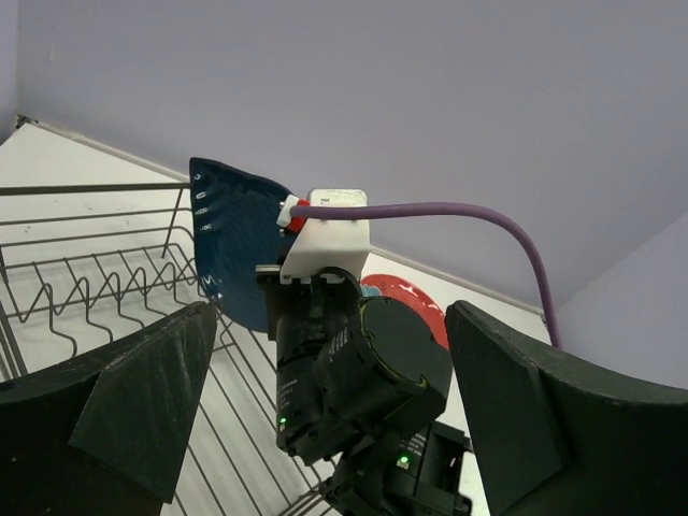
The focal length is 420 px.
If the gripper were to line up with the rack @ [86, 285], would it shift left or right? The lateral correction needed for the rack @ [86, 285] is to the left.
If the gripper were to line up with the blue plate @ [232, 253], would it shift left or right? The lateral correction needed for the blue plate @ [232, 253] is to the left.
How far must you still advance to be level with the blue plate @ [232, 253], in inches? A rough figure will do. For the fingertips to be even with the blue plate @ [232, 253], the arm must advance 8 in.
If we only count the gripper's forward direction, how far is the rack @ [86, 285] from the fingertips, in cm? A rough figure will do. Along where the gripper points, the separation between its tips and the rack @ [86, 285] is 21 cm.
